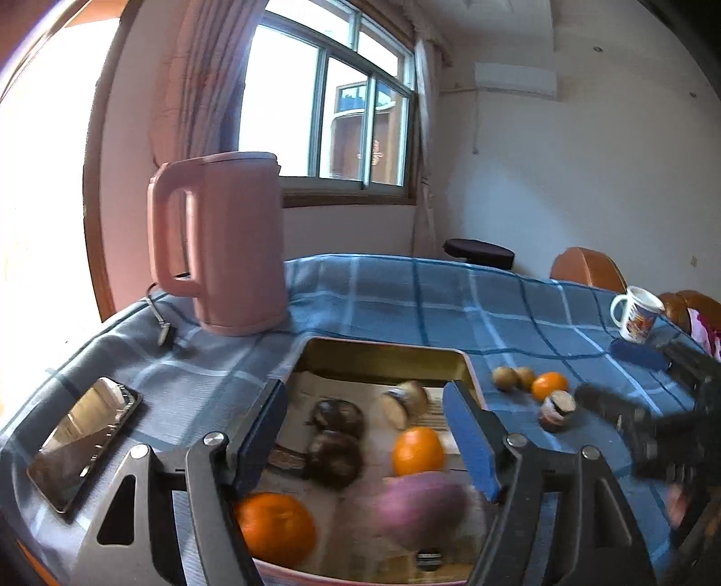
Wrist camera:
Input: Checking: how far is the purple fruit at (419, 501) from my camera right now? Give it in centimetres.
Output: roughly 11.1 cm
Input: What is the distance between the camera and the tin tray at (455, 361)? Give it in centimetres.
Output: roughly 24.0 cm
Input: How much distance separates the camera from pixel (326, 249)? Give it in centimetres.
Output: roughly 155.7 cm
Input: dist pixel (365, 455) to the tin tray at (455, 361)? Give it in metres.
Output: roughly 0.117 m
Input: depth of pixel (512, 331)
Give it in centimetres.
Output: roughly 36.5 cm
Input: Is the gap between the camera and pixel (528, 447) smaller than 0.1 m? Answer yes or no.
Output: yes
